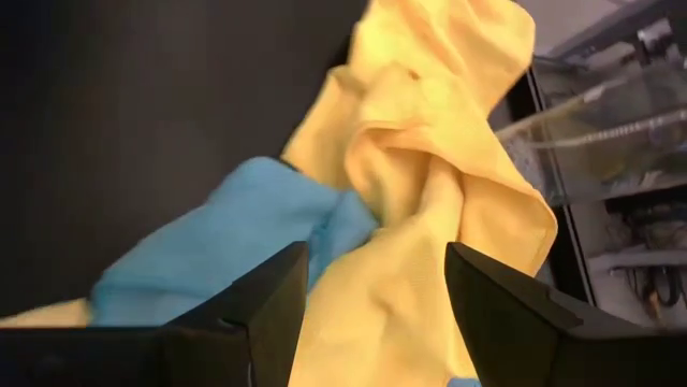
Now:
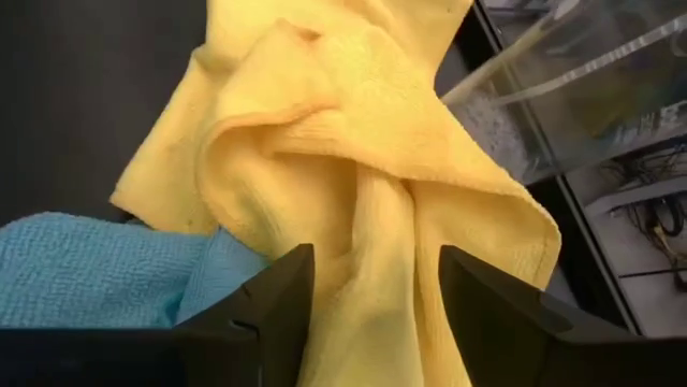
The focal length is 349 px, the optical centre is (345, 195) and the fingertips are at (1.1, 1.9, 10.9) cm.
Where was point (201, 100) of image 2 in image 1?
[336, 104]
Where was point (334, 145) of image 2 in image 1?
[425, 146]
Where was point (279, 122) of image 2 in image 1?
[397, 128]
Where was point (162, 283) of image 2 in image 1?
[319, 213]
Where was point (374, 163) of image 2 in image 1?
[448, 160]
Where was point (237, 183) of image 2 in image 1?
[363, 161]
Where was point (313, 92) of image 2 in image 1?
[417, 114]
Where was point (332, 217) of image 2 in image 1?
[410, 192]
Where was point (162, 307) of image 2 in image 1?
[316, 227]
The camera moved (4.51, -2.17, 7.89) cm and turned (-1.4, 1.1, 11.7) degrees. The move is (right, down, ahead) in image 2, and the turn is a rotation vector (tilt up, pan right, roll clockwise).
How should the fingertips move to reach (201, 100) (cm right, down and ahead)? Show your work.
Same point in image 1: (336, 104)
Lens distortion: small
Without the rotation = (336, 104) rotated by (1.4, -1.1, -11.7) degrees = (310, 99)
Shift in x = 310 - 201 = 109 px
Pixels from centre = 310 - 345 = -35 px
Depth = (focal length × move right - pixels from centre × move ahead) / shift = (349 × 4.51 - (-35) × 7.89) / 109 = (1573.99 - (-276.15)) / 109 = 1850.14 / 109 = 17.0 cm
Right of the camera = (x - centre x) × depth / focal length = (201 - 345) × 17.0 / 349 = -7.0 cm
Down from the camera = (y - centre y) × depth / focal length = (100 - 195) × 17.0 / 349 = -4.6 cm
From the fingertips = (right, down, depth) - fingertips = (-7.0, -4.6, 17.0) - (1.1, 1.9, 10.9) = (-8.1, -6.5, 6.1) cm
Between the fingers? no
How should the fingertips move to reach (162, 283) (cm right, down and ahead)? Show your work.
Same point in image 1: (319, 213)
Lens distortion: small
Without the rotation = (319, 213) rotated by (1.4, -1.1, -11.7) degrees = (316, 210)
Shift in x = 316 - 162 = 154 px
Pixels from centre = 316 - 345 = -29 px
Depth = (focal length × move right - pixels from centre × move ahead) / shift = (349 × 4.51 - (-29) × 7.89) / 154 = (1573.99 - (-228.81)) / 154 = 1802.8 / 154 = 11.7 cm
Right of the camera = (x - centre x) × depth / focal length = (162 - 345) × 11.7 / 349 = -6.1 cm
Down from the camera = (y - centre y) × depth / focal length = (283 - 195) × 11.7 / 349 = 3.0 cm
From the fingertips = (right, down, depth) - fingertips = (-6.1, 3.0, 11.7) - (1.1, 1.9, 10.9) = (-7.2, 1.1, 0.8) cm
Between the fingers? no
